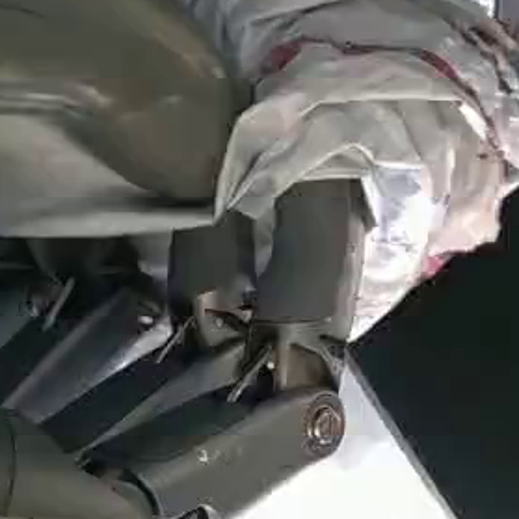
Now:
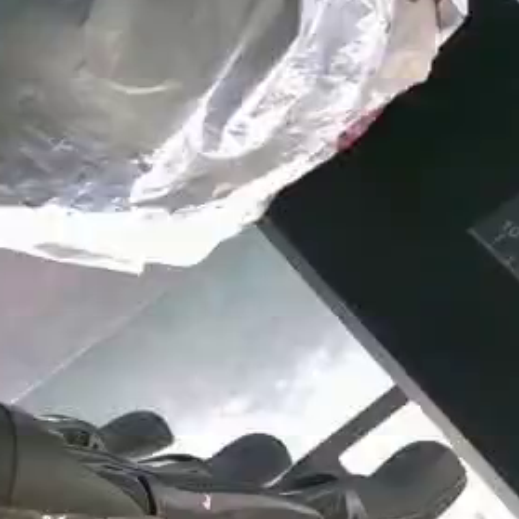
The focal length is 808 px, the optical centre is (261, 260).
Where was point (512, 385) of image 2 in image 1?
out of view
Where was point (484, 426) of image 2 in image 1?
out of view
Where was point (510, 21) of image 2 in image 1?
out of view
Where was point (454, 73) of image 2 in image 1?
out of view
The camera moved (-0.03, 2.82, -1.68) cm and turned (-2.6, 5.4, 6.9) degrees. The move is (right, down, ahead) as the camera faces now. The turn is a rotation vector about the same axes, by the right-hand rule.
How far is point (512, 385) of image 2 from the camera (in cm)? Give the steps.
In image 1: out of view, so can't triangulate
Depth by eye ≈ 26.0 cm
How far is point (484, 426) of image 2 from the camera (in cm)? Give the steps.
In image 1: out of view, so can't triangulate
Depth by eye ≈ 25.8 cm
